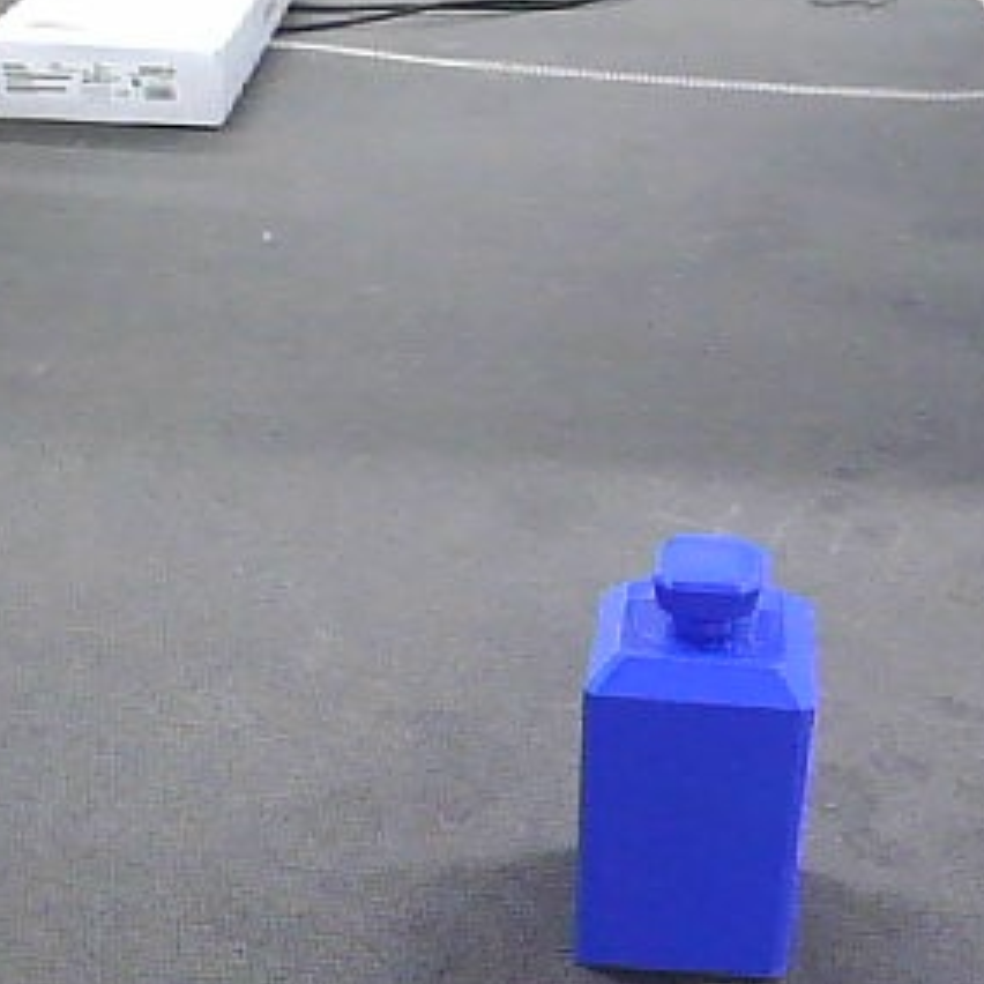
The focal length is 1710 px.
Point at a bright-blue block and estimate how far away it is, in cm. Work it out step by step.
Position in the image: (701, 653)
Opposite edges: (690, 971), (705, 538)
Span in the image = √((705 - 690)² + (971 - 538)²) = 433 px
True span ≈ 9.4 cm
Depth = focal length × true span / span in the image = 1710 × 9.4 / 433 = 37.1 cm
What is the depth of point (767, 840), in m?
0.35
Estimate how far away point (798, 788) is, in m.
0.35
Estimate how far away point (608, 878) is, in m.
0.36
